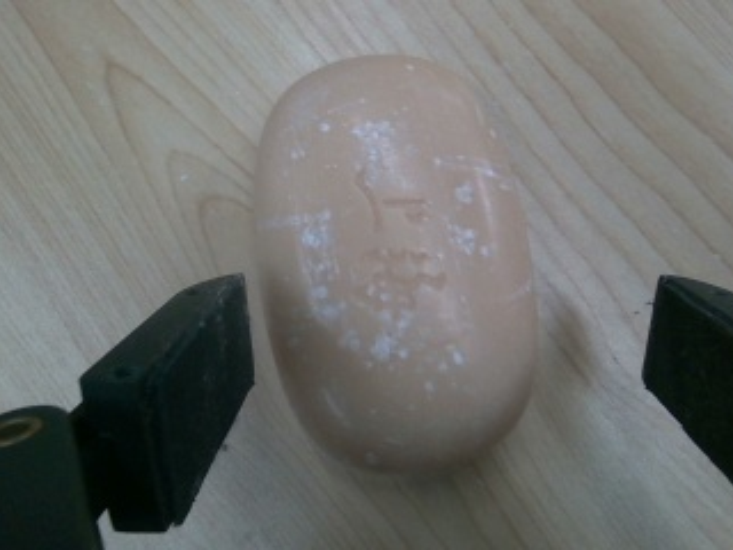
real length of the pale peach oval soap bar at pixel (395,264) (cm): 8.6
the pale peach oval soap bar at pixel (395,264) width, estimated (cm): 5.5
the pale peach oval soap bar at pixel (395,264) camera depth (cm): 9.6
